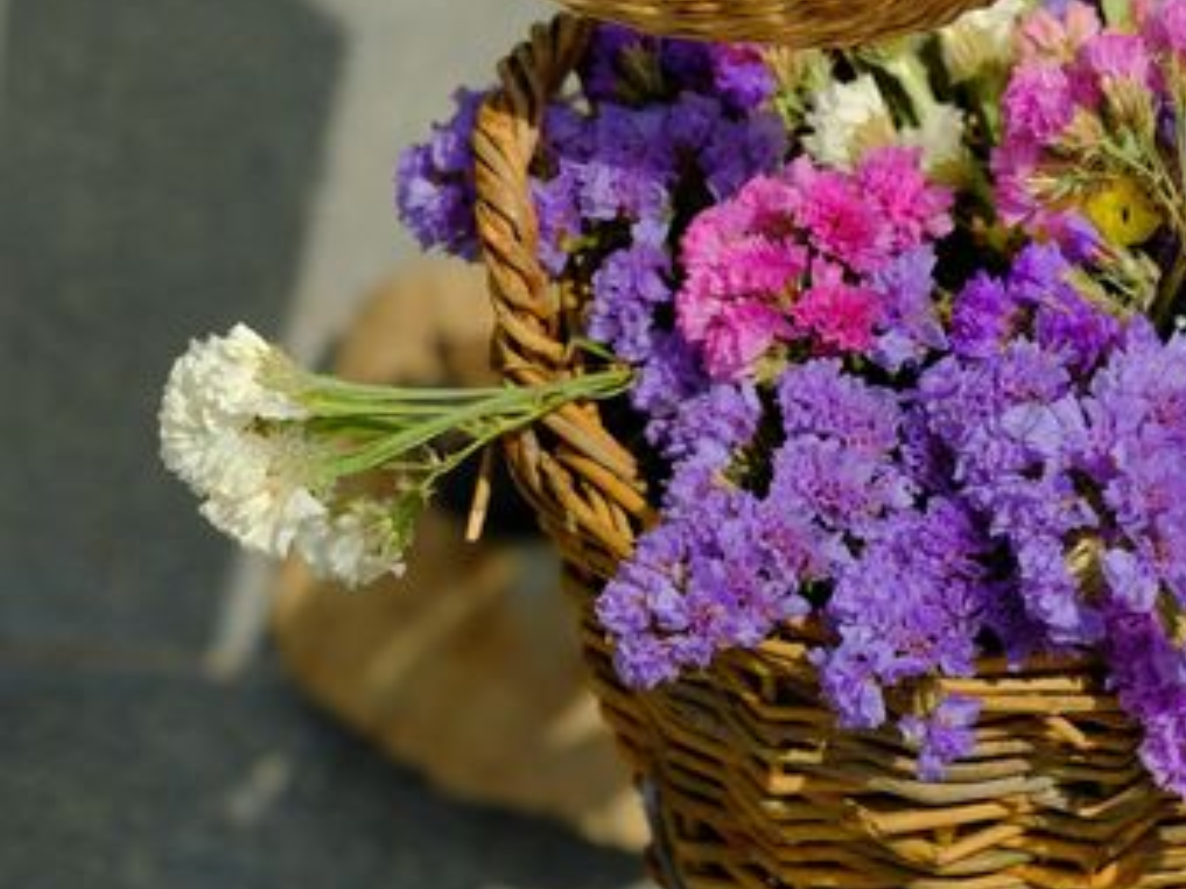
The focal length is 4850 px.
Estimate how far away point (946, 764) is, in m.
1.176
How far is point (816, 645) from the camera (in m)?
1.180
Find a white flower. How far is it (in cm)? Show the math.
Position in the image: (239, 439)
Endpoints: (211, 337), (274, 554)
Span in pixels = sqrt((274 - 211)^2 + (554 - 337)^2) = 226 px
True span: about 5.7 cm
Distance from the camera = focal length * true span / span in pixels = 4850 * 5.7 / 226 = 122.3 cm
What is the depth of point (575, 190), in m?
1.257
